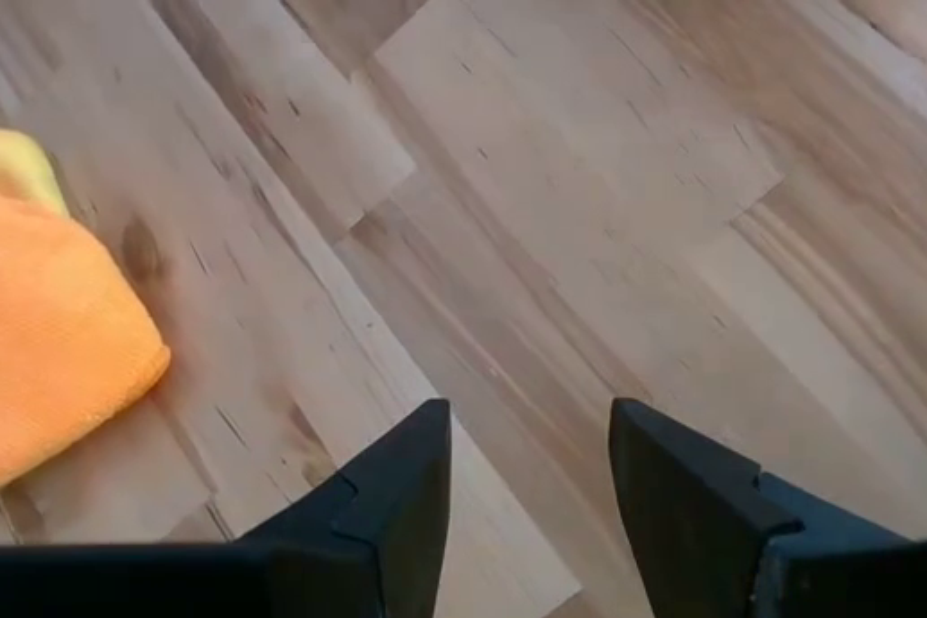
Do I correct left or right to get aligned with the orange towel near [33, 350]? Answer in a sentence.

The side of the gripper that the orange towel near [33, 350] is on is the left.

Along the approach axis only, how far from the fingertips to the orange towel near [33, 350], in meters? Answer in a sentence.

Looking down the gripper's axis, the fingertips are behind the orange towel near [33, 350] by 0.091 m.

